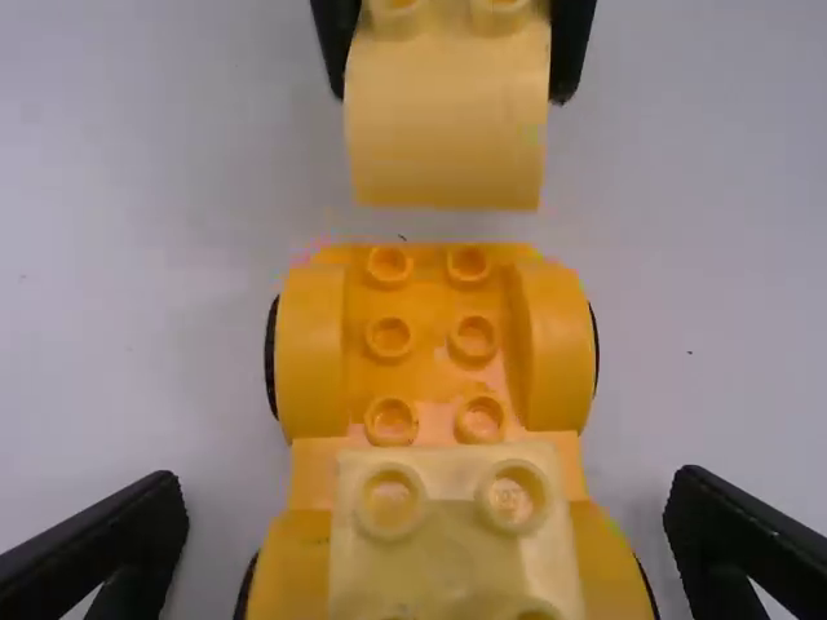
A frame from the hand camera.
Measure the sideways offset of the pale yellow block @ (454,549) from the jaws. Answer in millimeters. -> Right: 3 mm
